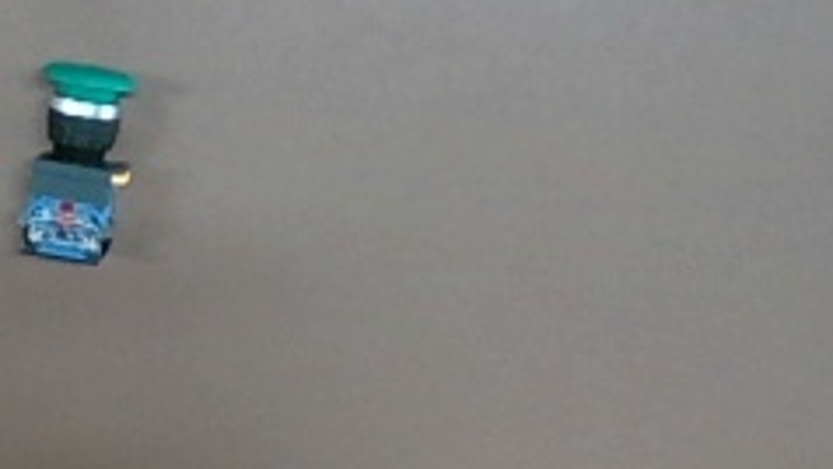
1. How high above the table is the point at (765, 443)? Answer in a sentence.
Its height is 0.0 cm.
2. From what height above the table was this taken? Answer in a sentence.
It's 57.5 cm up.
